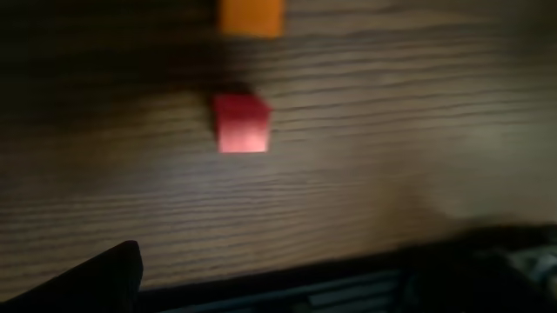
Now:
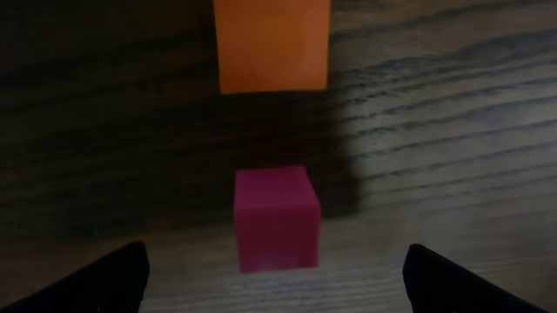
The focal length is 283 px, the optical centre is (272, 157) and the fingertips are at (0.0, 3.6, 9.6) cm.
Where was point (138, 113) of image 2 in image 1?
[158, 44]
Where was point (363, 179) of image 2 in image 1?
[291, 108]
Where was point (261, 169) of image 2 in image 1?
[231, 94]
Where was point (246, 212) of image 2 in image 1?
[226, 111]
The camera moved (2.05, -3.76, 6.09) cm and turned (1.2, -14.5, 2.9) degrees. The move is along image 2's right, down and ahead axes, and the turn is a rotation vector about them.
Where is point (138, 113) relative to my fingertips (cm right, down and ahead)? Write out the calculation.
Match in image 1: (158, 44)
Lens distortion: small
Corrected for the turn = (158, 44) rotated by (-1.2, 14.5, -2.9) degrees = (231, 62)
Shift in x = 231 − 138 = 93 px
Pixels from centre = 231 − 272 = -41 px
Depth = (focal length × move right − pixels from centre × move ahead) ÷ shift = (283 × 2.05 − (-41) × 6.09) ÷ 93 = (580.15 − (-249.69)) ÷ 93 = 829.84 ÷ 93 = 8.9 cm
Right of the camera = (x − centre x) × depth ÷ focal length = (138 − 272) × 8.9 ÷ 283 = -4.2 cm
Down from the camera = (y − centre y) × depth ÷ focal length = (113 − 157) × 8.9 ÷ 283 = -1.4 cm
From the fingertips = (right, down, depth) − fingertips = (-4.2, -1.4, 8.9) − (0.0, 3.6, 9.6) = (-4.2, -5.0, -0.7) cm
Between the fingers? no
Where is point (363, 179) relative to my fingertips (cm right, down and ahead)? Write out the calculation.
Match in image 1: (291, 108)
Lens distortion: small
Corrected for the turn = (291, 108) rotated by (-1.2, 14.5, -2.9) degrees = (363, 109)
Shift in y = 109 − 179 = -70 px
Pixels from centre = 109 − 157 = -48 px
Depth = (focal length × move down − pixels from centre × move ahead) ÷ shift = (283 × (-3.76) − (-48) × 6.09) ÷ (-70) = (-1064.08 − (-292.32)) ÷ (-70) = -771.76 ÷ (-70) = 11.0 cm
Right of the camera = (x − centre x) × depth ÷ focal length = (363 − 272) × 11.0 ÷ 283 = 3.5 cm
Down from the camera = (y − centre y) × depth ÷ focal length = (179 − 157) × 11.0 ÷ 283 = 0.9 cm
From the fingertips = (right, down, depth) − fingertips = (3.5, 0.9, 11.0) − (0.0, 3.6, 9.6) = (3.5, -2.7, 1.4) cm
Between the fingers? no
